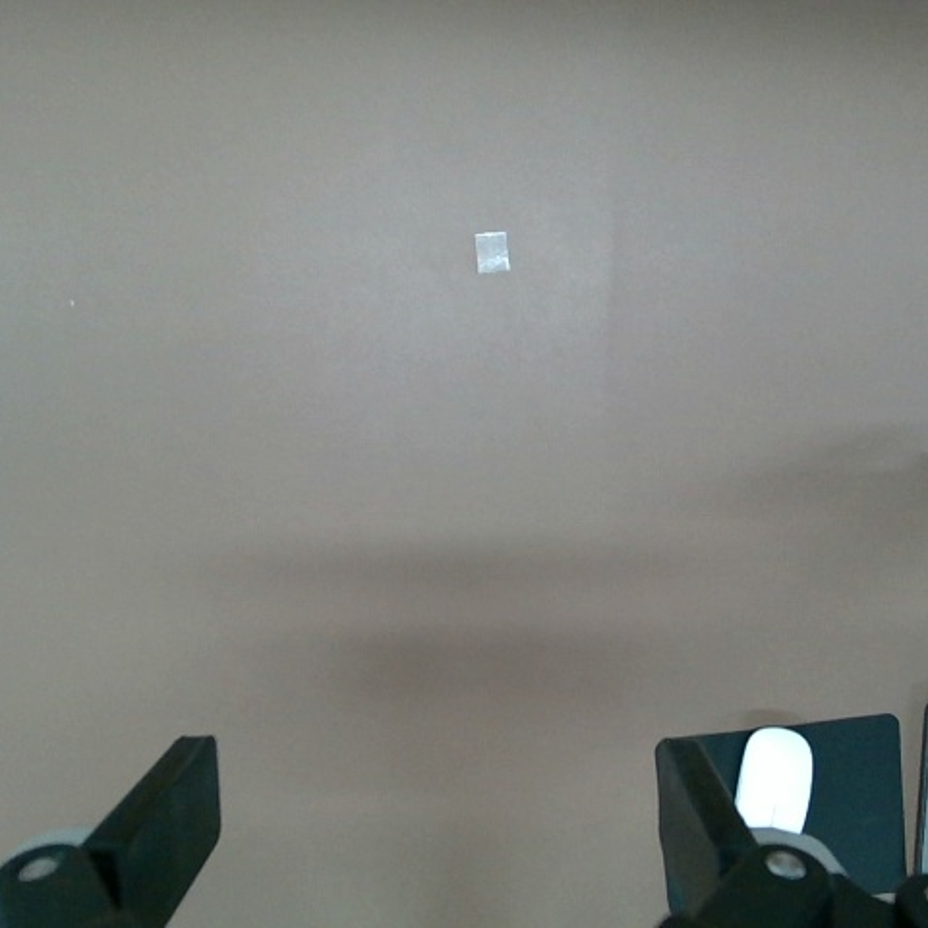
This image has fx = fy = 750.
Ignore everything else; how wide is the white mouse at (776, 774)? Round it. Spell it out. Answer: Six centimetres
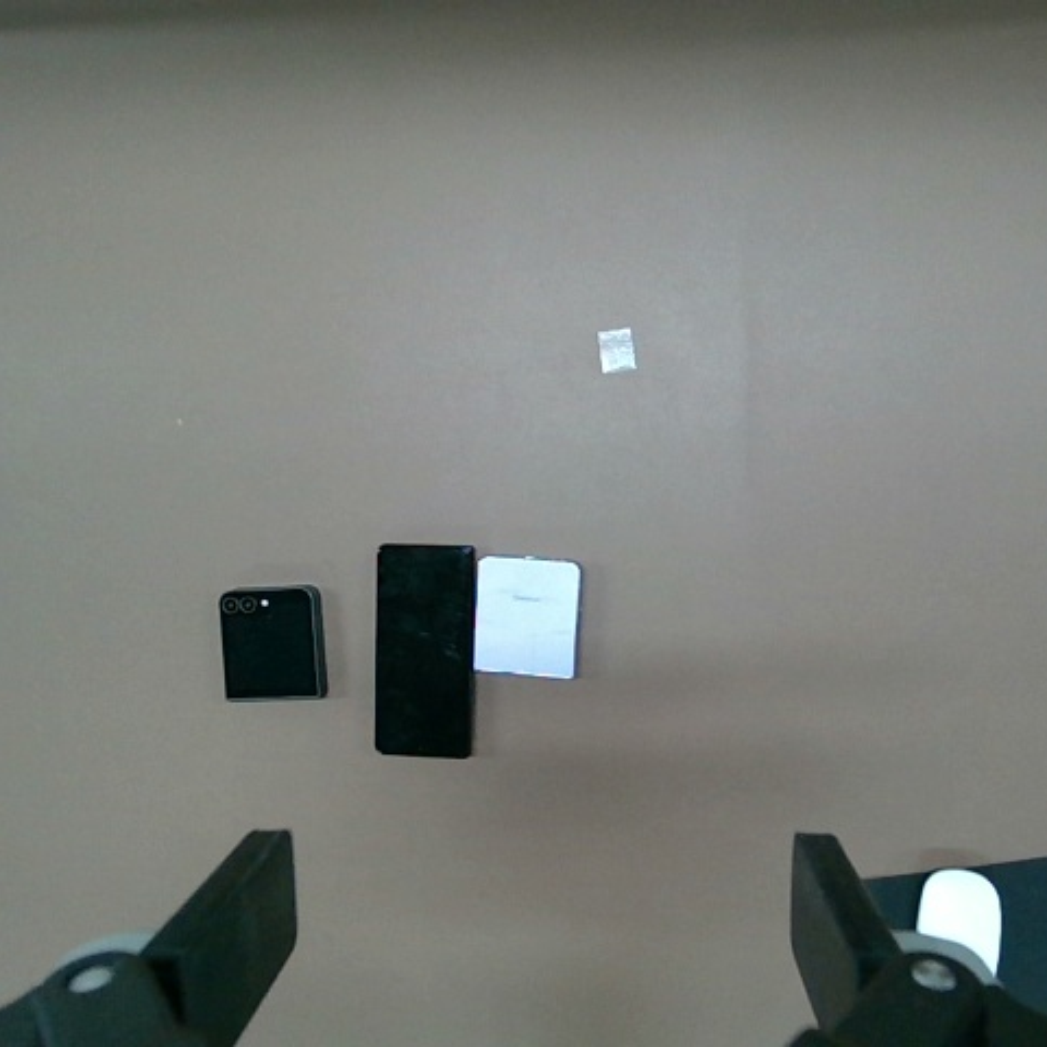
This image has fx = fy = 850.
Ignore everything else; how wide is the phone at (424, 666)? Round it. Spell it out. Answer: Seven centimetres
